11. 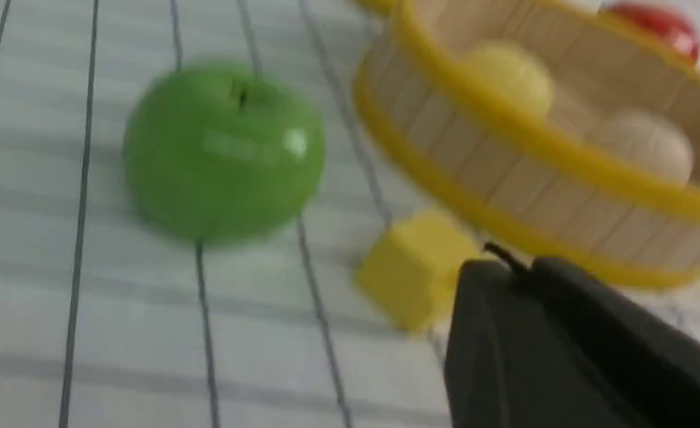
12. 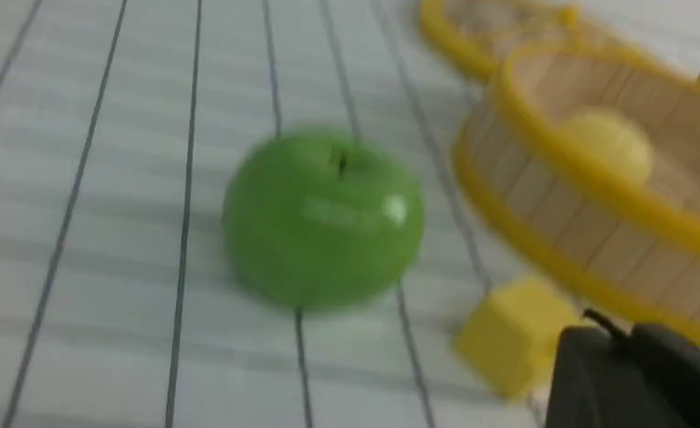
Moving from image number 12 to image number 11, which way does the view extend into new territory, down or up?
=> down
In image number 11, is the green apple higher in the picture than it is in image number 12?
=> yes
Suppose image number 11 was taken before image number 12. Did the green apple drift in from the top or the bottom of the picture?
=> the top
